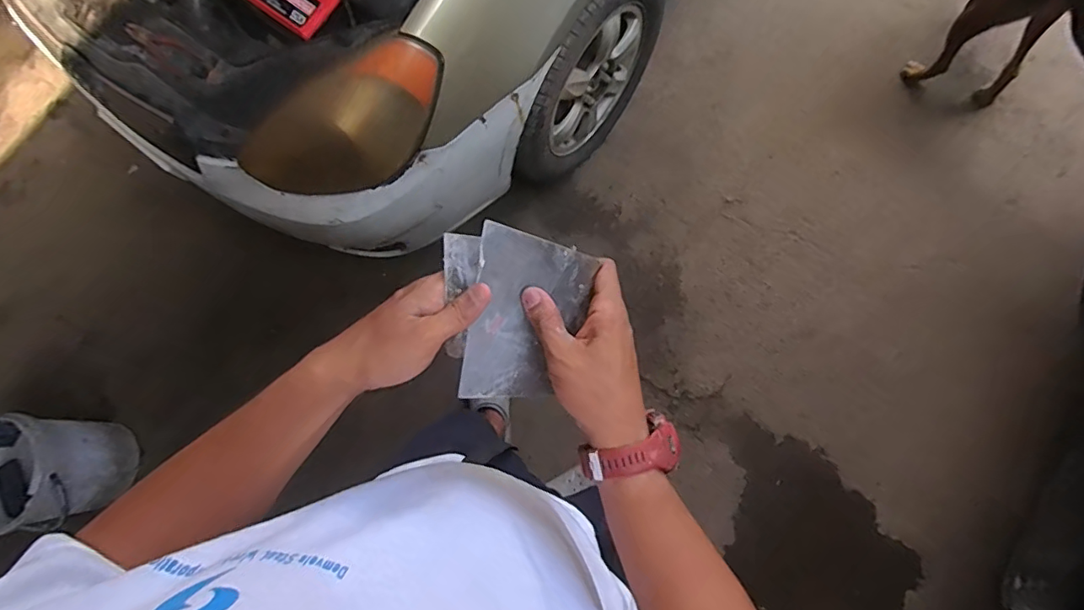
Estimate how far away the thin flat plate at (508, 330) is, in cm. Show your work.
Opposite edges: (524, 231), (478, 399)
True size ≈ 14.4 cm
Apparent size = √((524 - 478)² + (399 - 231)²) = 174 px
Focal length ≈ 540 px
Distance = focal length · true size / apparent size = 540 · 14.4 / 174 = 44.7 cm
